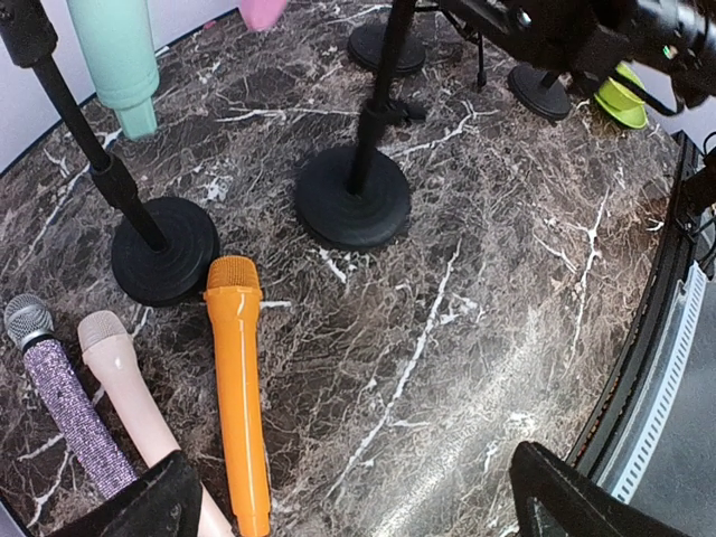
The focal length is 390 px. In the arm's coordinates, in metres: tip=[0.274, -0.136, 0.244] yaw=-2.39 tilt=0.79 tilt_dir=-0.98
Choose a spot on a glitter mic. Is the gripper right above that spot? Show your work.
Glitter mic: pixel (28, 319)
Going straight down, the gripper lands at: (312, 429)
Offset right in the image: about -0.262 m
Offset up in the image: about 0.071 m
Image right, in the arm's axes = (cos(yaw), sin(yaw)) = (cos(-2.39), sin(-2.39)) = (-0.731, -0.683)
Image up, in the arm's axes = (-sin(yaw), cos(yaw)) = (0.683, -0.731)
Move = offset right * image right + offset up * image up = -0.262 * (-0.731, -0.683) + 0.071 * (0.683, -0.731) = (0.240, 0.127) m
New position = tip + move = (0.274, -0.136) + (0.240, 0.127) = (0.514, -0.009) m
Distance to move = sqrt(0.240^2 + 0.127^2) = 0.272 m
Lined up (within 0.02 m)? 0.272 >= 0.02, so no
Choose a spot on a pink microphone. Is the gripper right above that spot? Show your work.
Pink microphone: pixel (105, 341)
Going straight down, the gripper lands at: (312, 429)
Offset right in the image: about -0.172 m
Offset up in the image: about 0.059 m
Image right, in the arm's axes = (cos(yaw), sin(yaw)) = (cos(-2.39), sin(-2.39)) = (-0.731, -0.683)
Image up, in the arm's axes = (-sin(yaw), cos(yaw)) = (0.683, -0.731)
Move = offset right * image right + offset up * image up = -0.172 * (-0.731, -0.683) + 0.059 * (0.683, -0.731) = (0.166, 0.074) m
New position = tip + move = (0.274, -0.136) + (0.166, 0.074) = (0.440, -0.062) m
Distance to move = sqrt(0.166^2 + 0.074^2) = 0.182 m
Lined up (within 0.02 m)? 0.182 >= 0.02, so no
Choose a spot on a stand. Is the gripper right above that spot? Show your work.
Stand: pixel (165, 248)
Going straight down, the gripper lands at: (312, 429)
Offset right in the image: about -0.140 m
Offset up in the image: about 0.152 m
Image right, in the arm's axes = (cos(yaw), sin(yaw)) = (cos(-2.39), sin(-2.39)) = (-0.731, -0.683)
Image up, in the arm's axes = (-sin(yaw), cos(yaw)) = (0.683, -0.731)
Move = offset right * image right + offset up * image up = -0.140 * (-0.731, -0.683) + 0.152 * (0.683, -0.731) = (0.206, -0.015) m
New position = tip + move = (0.274, -0.136) + (0.206, -0.015) = (0.480, -0.151) m
Distance to move = sqrt(0.206^2 + (-0.015)^2) = 0.207 m
Lined up (within 0.02 m)? 0.207 >= 0.02, so no
